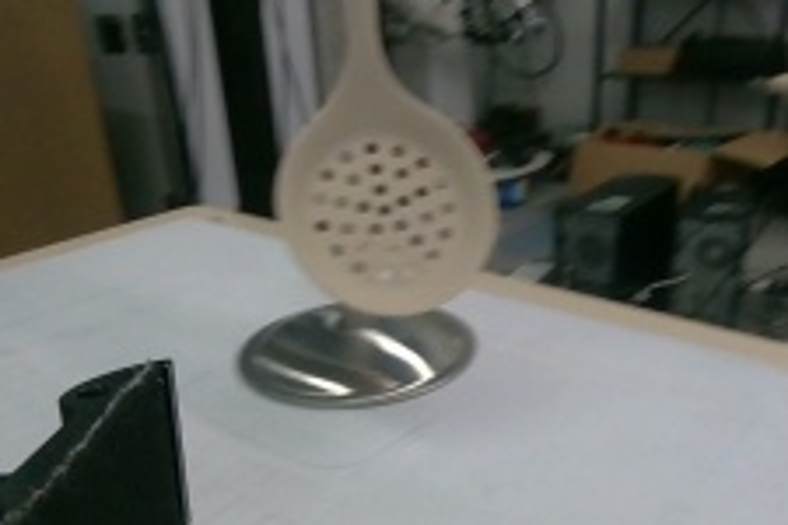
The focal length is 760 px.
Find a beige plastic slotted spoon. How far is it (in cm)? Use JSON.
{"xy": [386, 204], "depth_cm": 43.6}
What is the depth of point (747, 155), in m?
2.393
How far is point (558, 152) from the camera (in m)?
3.394
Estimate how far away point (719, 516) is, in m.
0.315
